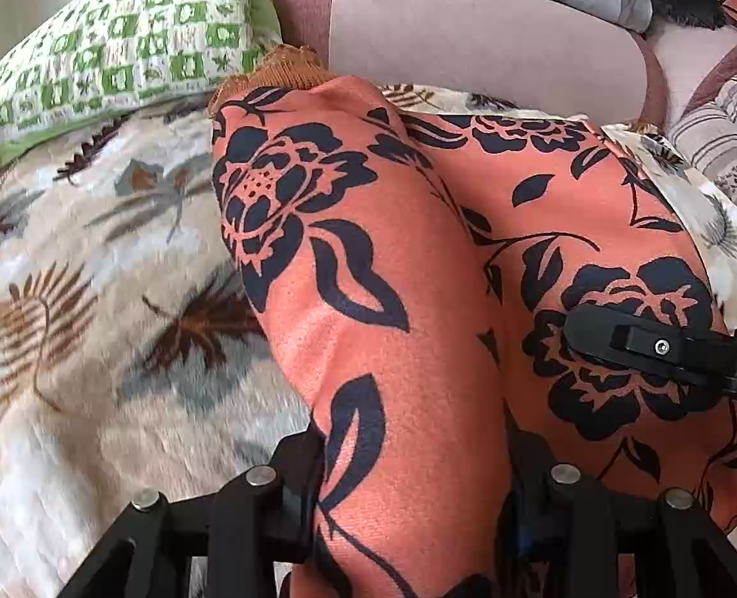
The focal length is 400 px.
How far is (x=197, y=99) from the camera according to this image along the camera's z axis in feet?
1.445

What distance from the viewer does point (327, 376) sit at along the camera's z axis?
94 millimetres

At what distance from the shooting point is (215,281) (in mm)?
276

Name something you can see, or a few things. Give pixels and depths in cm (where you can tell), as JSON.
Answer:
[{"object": "pink bolster", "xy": [461, 39], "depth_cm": 52.4}, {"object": "leaf-print blanket", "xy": [57, 308]}, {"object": "orange floral garment", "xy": [409, 308], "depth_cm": 9.0}, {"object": "green checked pillow", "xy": [121, 52], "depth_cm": 35.1}]

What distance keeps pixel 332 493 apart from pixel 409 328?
40mm

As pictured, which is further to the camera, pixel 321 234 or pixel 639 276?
pixel 639 276

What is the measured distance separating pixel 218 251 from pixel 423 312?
0.248 m

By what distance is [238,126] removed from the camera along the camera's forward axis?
13.8 cm

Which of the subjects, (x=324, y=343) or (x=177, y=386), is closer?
(x=324, y=343)

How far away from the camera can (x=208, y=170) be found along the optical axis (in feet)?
1.206

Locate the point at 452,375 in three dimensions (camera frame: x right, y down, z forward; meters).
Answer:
(0.018, 0.017, 0.083)

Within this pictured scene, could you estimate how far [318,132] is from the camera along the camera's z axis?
126mm

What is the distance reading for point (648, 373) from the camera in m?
0.112

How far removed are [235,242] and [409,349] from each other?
0.072 m

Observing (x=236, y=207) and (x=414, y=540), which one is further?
(x=236, y=207)

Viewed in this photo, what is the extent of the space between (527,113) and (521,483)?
0.627 metres

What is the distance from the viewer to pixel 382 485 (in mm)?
71

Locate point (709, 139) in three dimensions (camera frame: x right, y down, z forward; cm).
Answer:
(66.4, -32.5, 50.9)
